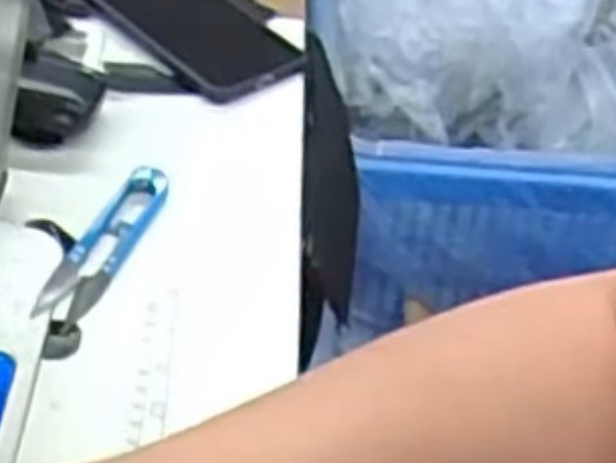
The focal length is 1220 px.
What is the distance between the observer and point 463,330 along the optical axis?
38.9cm

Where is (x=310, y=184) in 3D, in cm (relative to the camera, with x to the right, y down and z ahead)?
(0.1, -2.6, 67.8)

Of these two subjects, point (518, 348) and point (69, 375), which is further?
point (69, 375)

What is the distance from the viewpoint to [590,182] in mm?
1059

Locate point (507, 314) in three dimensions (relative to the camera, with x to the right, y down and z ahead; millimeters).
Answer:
(64, 26, 402)

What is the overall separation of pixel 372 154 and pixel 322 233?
0.40 metres

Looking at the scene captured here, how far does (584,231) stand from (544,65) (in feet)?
0.99

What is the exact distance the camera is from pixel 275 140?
2.360ft

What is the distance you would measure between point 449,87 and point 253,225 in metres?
0.77

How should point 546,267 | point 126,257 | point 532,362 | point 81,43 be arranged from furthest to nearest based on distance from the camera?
1. point 546,267
2. point 81,43
3. point 126,257
4. point 532,362

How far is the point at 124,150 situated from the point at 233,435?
0.37 metres

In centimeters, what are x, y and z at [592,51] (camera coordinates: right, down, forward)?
(30.8, -19.5, 132.9)

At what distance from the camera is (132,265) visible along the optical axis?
59.7cm

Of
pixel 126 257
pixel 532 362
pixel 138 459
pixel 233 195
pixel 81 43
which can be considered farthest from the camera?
pixel 81 43

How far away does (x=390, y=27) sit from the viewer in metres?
1.34

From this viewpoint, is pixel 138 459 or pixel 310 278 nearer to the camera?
pixel 138 459

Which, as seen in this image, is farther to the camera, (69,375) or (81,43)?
(81,43)

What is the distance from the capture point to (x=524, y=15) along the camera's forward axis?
1331mm

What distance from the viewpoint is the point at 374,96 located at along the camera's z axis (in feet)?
4.31

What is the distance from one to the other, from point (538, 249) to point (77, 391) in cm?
63.4

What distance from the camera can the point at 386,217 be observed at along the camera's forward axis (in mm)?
1060

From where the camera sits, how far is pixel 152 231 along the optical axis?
2.031ft

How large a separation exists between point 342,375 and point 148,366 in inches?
7.98
